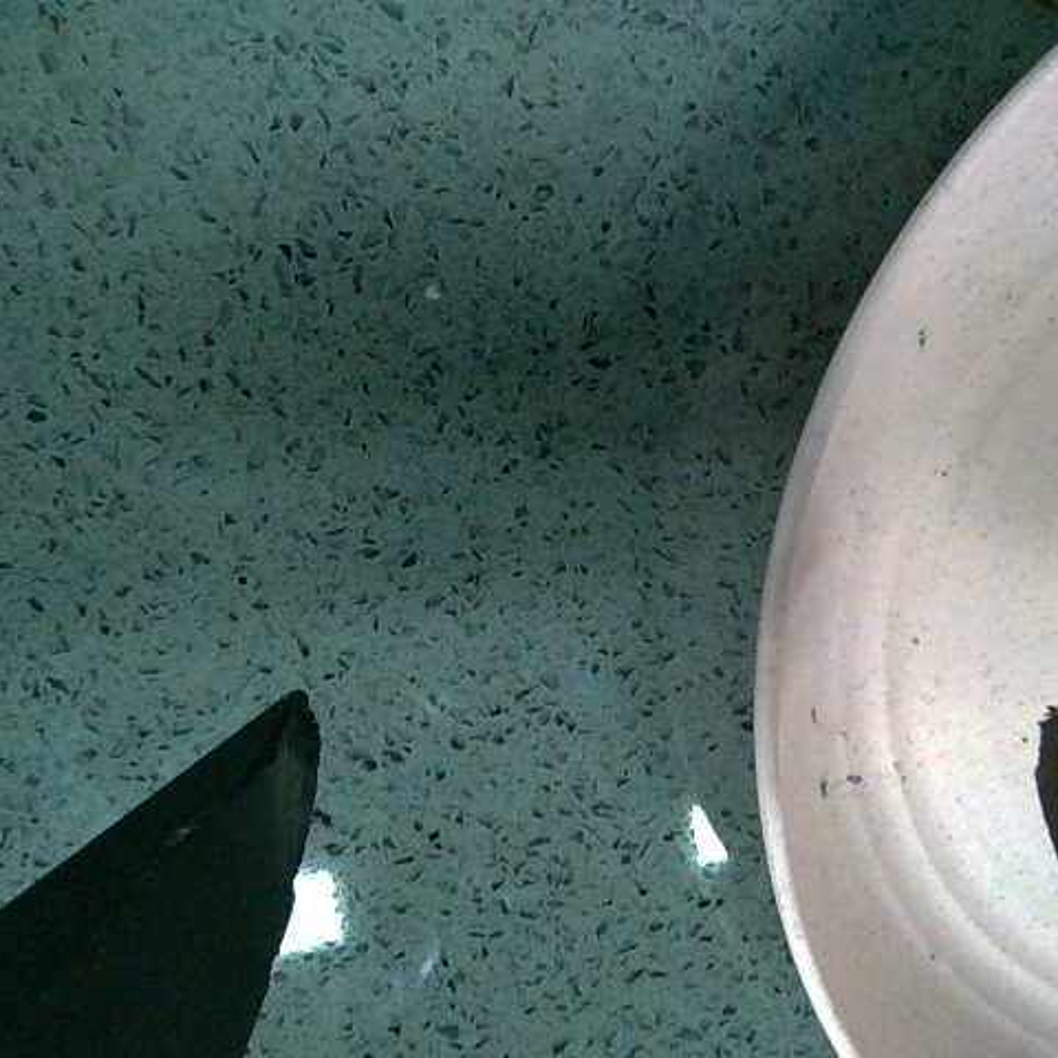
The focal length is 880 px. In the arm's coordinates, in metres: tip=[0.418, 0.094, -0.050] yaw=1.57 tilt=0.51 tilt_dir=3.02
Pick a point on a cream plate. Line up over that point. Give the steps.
Cream plate: at (1048, 486)
Spot straight below the gripper: (634, 670)
Offset right in the image ≈ 0.067 m
Offset up in the image ≈ 0.031 m
Image right, in the arm's axes = (cos(yaw), sin(yaw)) = (cos(1.57), sin(1.57)) = (0.001, 1.000)
Image up, in the arm's axes = (-sin(yaw), cos(yaw)) = (-1.000, 0.001)
Move = offset right × image right + offset up × image up = 0.067 × (0.001, 1.000) + 0.031 × (-1.000, 0.001) = (-0.031, 0.067) m
Target = tip + move = (0.418, 0.094) + (-0.031, 0.067) = (0.387, 0.161) m
Length of the move = √((-0.031)² + 0.067²) = 0.074 m
Lined up to begin with (within 0.02 m)? 0.074 ≥ 0.02, so no
